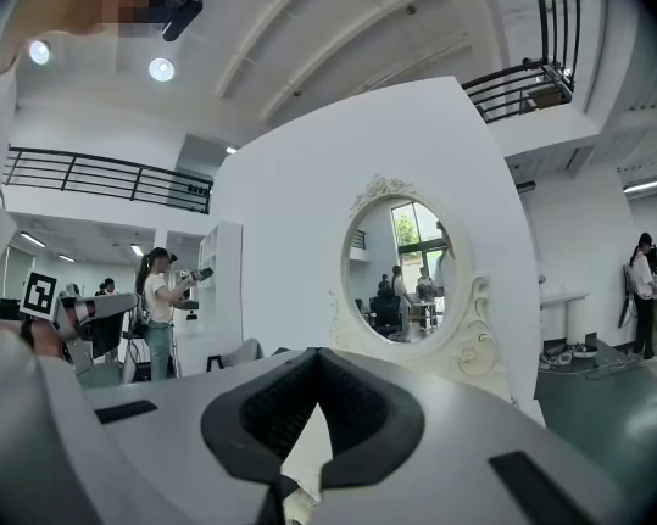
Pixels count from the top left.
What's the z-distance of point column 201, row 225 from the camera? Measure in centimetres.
295.2 centimetres
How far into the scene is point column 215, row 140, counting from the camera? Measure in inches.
139.0 inches
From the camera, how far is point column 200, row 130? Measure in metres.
3.231 metres
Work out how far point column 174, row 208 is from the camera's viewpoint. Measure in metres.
2.639 metres
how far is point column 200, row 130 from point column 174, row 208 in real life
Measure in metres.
2.284 metres
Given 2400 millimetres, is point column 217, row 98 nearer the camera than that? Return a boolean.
false
